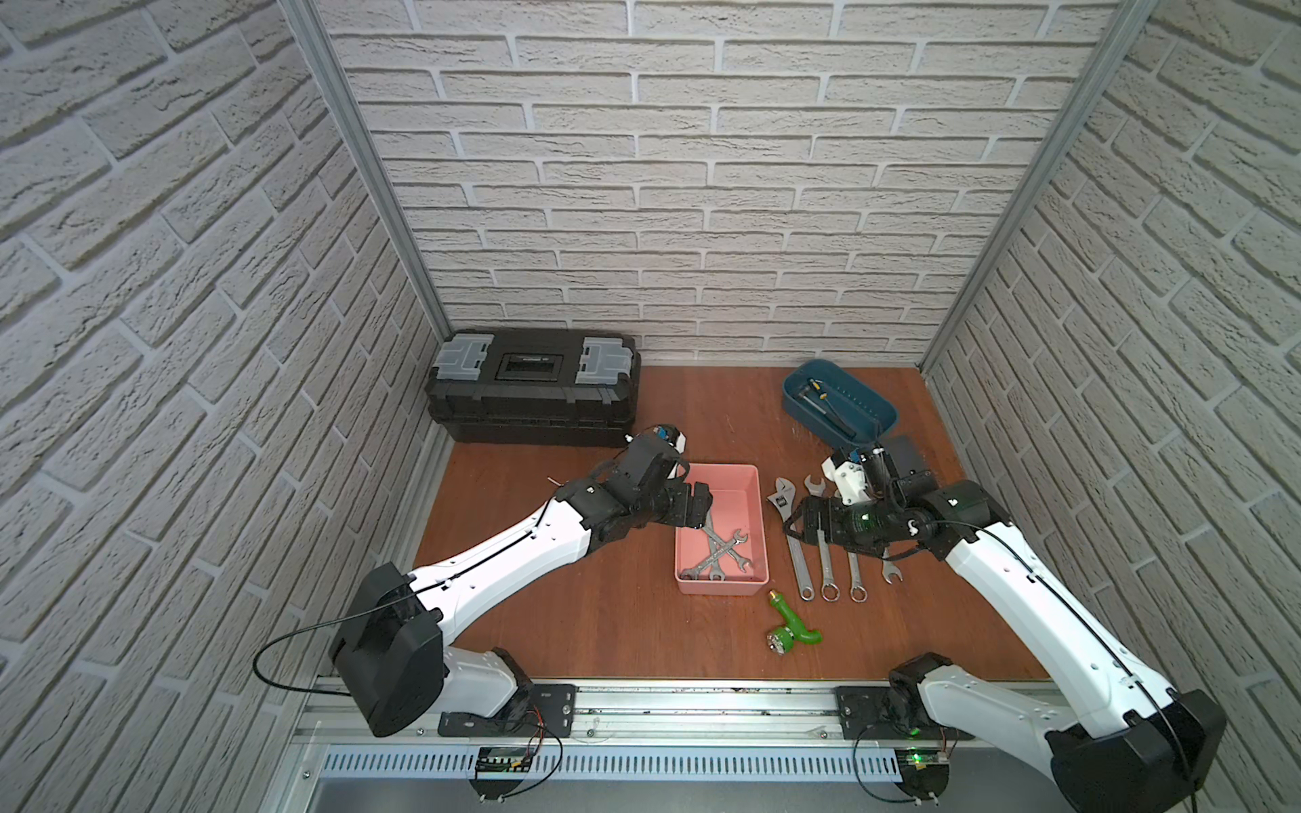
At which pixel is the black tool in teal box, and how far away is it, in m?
(812, 390), 1.170 m
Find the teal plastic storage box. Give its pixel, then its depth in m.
(853, 419), 1.142 m
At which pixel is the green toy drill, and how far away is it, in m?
(780, 641), 0.792 m
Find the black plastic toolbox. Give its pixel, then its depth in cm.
(587, 387), 93.0 cm
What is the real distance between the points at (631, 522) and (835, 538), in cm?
27.6
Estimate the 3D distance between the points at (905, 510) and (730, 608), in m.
0.412
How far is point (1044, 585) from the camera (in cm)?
46.1
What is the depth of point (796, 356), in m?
1.261
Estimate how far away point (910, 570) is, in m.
0.904
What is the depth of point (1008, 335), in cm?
97.9
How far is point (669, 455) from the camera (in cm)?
62.4
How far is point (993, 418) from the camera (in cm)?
102.4
